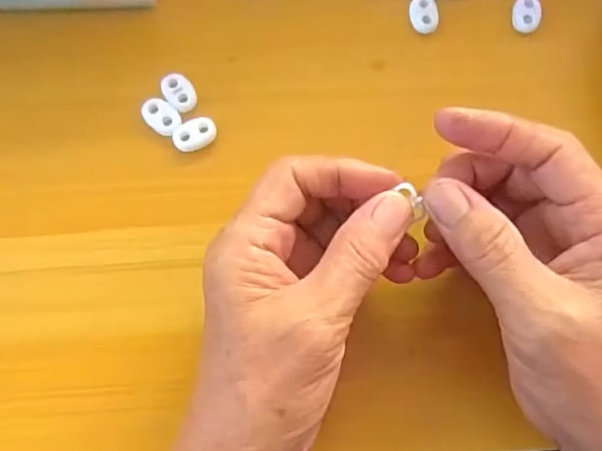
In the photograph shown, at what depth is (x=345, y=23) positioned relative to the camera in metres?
0.31

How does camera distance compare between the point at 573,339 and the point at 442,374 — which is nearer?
the point at 573,339

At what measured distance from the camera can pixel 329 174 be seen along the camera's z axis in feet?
0.73

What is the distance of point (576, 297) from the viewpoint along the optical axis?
196 mm

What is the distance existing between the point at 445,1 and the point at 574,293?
0.19 meters

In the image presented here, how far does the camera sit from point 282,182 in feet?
0.72

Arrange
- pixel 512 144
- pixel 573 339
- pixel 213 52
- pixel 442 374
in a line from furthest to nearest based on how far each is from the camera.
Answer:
pixel 213 52
pixel 442 374
pixel 512 144
pixel 573 339

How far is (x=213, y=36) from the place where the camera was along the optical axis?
30.1 cm

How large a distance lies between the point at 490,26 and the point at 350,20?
0.259 ft

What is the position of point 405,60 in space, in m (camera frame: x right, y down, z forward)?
(0.058, -0.092, 0.304)

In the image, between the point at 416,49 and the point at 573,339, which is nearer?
the point at 573,339

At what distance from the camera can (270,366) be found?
7.80 inches

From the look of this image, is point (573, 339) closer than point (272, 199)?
Yes

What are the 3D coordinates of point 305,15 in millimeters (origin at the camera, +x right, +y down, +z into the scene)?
(2, -118, 306)

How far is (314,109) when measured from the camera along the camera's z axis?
0.993 ft

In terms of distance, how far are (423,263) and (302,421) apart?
0.09m

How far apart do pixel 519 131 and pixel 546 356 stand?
82mm

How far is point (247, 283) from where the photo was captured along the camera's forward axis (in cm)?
20.8

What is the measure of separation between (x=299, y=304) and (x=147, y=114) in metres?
0.14

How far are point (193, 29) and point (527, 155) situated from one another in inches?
7.47

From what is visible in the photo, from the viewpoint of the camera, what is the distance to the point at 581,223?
204 mm

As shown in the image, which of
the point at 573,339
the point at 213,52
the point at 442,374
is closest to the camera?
the point at 573,339

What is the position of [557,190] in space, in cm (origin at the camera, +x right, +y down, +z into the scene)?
(9.7, -1.3, 20.9)
